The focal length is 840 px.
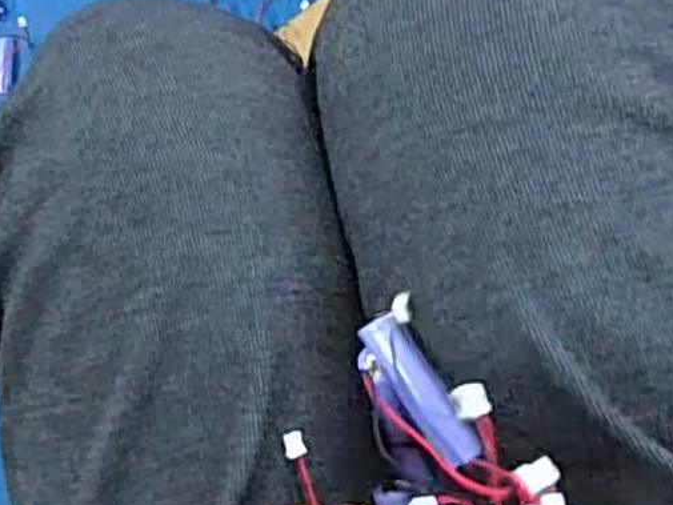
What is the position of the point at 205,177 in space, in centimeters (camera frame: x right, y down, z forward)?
(-4.0, -2.3, 25.2)

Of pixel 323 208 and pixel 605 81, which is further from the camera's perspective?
pixel 323 208

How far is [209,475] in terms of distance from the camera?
10.31 inches

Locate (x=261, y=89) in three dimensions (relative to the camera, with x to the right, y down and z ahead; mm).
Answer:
(-24, -52, 267)

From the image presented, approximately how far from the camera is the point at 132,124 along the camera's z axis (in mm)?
246

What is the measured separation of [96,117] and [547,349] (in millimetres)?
146

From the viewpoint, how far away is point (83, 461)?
0.264 meters

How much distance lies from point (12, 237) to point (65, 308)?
0.099 feet

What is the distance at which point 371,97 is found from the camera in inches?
9.97

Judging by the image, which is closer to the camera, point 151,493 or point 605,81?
point 605,81

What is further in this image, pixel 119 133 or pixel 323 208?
pixel 323 208

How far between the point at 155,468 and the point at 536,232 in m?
0.132

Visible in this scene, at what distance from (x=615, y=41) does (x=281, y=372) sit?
135 mm

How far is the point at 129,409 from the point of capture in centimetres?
25.7

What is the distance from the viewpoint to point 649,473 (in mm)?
252

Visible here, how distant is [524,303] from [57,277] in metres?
0.138

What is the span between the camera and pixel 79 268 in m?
0.253

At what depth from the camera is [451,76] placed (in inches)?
9.39

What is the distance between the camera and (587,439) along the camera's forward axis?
25.6 cm

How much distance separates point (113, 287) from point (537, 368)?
0.124m

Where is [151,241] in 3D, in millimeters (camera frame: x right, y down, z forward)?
(-56, -3, 249)
